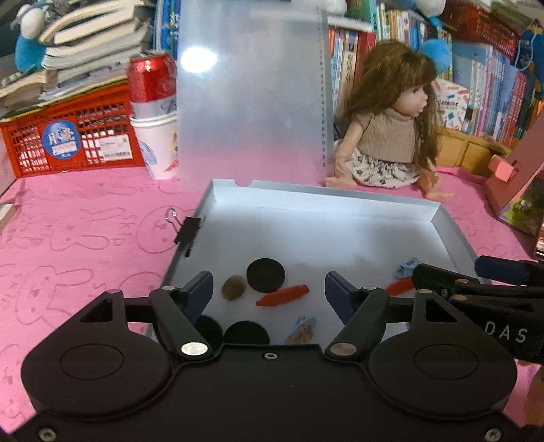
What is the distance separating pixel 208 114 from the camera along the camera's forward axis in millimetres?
324

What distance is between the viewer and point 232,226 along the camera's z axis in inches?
10.63

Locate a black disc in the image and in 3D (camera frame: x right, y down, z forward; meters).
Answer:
(266, 274), at (-0.003, 0.053, 0.218)

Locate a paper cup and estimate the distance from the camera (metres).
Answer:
(156, 146), 0.312 metres

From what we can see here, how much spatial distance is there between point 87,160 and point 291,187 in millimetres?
372

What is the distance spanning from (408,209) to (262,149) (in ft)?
0.71

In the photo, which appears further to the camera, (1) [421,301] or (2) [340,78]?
(2) [340,78]

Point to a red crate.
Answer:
(68,139)

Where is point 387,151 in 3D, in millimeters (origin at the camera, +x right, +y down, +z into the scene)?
(180, -95, 354)

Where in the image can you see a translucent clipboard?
[252, 102]

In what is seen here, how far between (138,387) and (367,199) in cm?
29.3

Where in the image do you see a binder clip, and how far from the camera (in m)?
[187,230], 0.217 m

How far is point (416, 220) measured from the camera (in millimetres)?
297

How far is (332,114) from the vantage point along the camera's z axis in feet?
1.17

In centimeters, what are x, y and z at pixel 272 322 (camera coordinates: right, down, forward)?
(0.1, 8.5, 18.7)

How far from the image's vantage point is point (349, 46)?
340mm

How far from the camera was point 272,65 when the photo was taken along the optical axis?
0.32 metres

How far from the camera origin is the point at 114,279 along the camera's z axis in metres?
0.20

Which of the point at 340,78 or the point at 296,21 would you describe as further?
the point at 340,78

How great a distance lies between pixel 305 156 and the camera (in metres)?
0.36

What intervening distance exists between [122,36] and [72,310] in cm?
35.3

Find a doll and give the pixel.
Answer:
(384,136)
